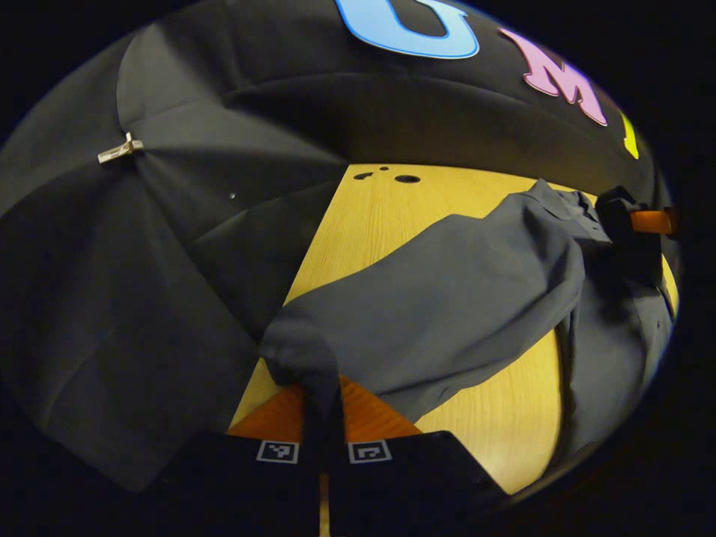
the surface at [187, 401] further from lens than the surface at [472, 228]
yes
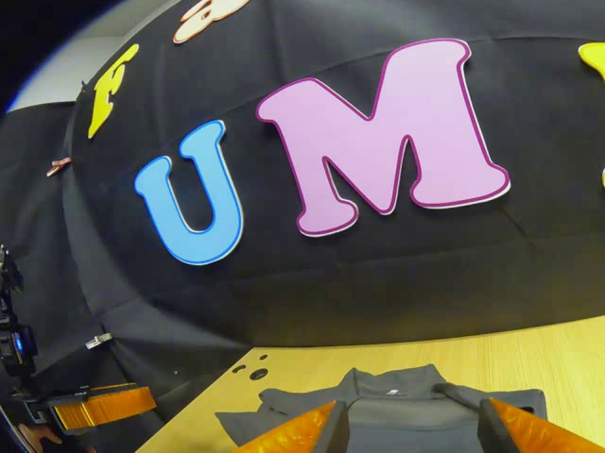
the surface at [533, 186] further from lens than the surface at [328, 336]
no
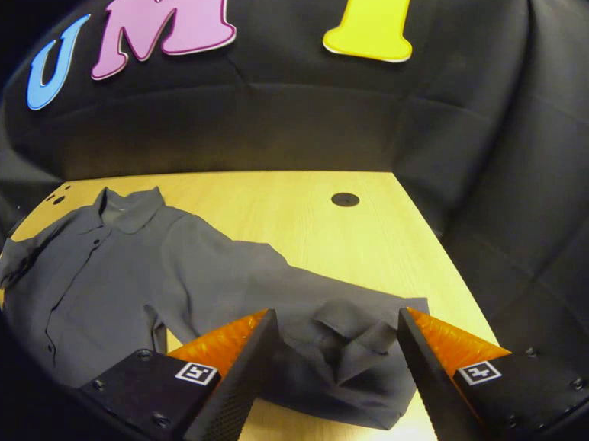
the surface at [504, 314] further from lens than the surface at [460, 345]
yes
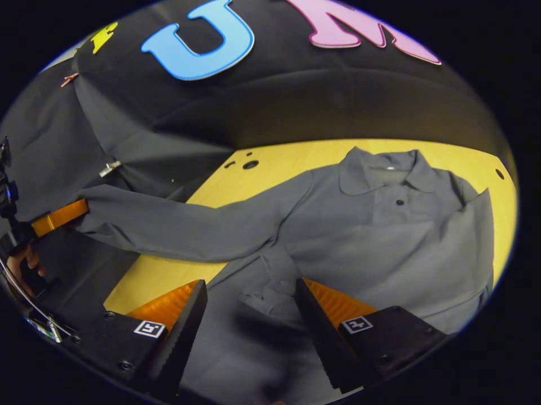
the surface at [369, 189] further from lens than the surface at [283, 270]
yes
